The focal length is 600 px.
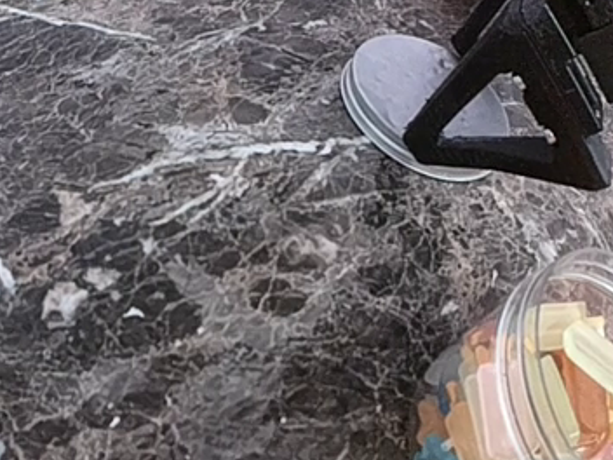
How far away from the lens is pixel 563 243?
263 mm

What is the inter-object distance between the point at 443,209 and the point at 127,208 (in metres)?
0.128

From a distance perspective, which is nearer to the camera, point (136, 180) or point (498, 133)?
point (136, 180)

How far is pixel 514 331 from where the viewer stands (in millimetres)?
160

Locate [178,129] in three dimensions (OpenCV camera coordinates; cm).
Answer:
(-4.9, -3.9, 22.5)

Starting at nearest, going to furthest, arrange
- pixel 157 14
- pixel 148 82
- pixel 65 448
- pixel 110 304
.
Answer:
1. pixel 65 448
2. pixel 110 304
3. pixel 148 82
4. pixel 157 14

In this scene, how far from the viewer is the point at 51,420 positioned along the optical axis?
0.151 metres

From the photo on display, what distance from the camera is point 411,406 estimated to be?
0.626 ft

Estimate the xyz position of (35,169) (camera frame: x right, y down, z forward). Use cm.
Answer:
(-9.5, -2.2, 19.5)

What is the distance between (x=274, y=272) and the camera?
203mm

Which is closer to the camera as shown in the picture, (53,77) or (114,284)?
(114,284)

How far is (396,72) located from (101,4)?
5.54 inches

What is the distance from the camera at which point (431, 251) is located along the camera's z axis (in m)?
0.232

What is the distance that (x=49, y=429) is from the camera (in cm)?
15.0

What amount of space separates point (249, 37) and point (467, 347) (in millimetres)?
175

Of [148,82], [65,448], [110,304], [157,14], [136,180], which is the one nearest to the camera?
[65,448]

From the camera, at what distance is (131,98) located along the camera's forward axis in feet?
0.743

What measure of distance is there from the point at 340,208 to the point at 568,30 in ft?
0.349

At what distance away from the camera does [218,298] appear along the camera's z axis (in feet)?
0.626

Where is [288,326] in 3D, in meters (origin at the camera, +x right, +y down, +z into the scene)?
(-0.006, 0.031, 0.194)

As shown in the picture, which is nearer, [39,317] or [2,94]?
[39,317]

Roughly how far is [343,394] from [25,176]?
131 mm

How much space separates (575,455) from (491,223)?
12.1cm
